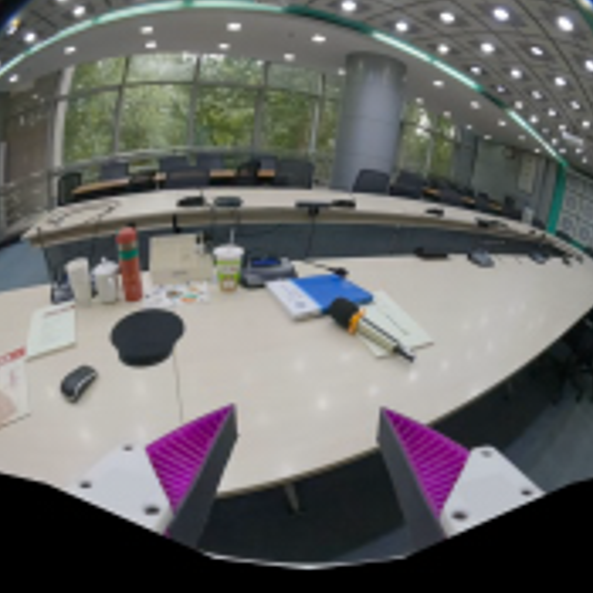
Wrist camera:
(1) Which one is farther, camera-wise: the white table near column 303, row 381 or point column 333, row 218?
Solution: point column 333, row 218
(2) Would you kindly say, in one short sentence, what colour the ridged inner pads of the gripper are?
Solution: The ridged inner pads are purple.
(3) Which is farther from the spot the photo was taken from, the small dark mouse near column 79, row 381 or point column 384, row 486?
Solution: point column 384, row 486
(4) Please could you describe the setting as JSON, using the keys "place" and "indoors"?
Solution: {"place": "meeting room", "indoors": true}
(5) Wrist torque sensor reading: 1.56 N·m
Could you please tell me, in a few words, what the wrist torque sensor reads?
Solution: 1.56 N·m
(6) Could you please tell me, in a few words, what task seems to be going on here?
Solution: Possibly picking up or tidying tabletop items
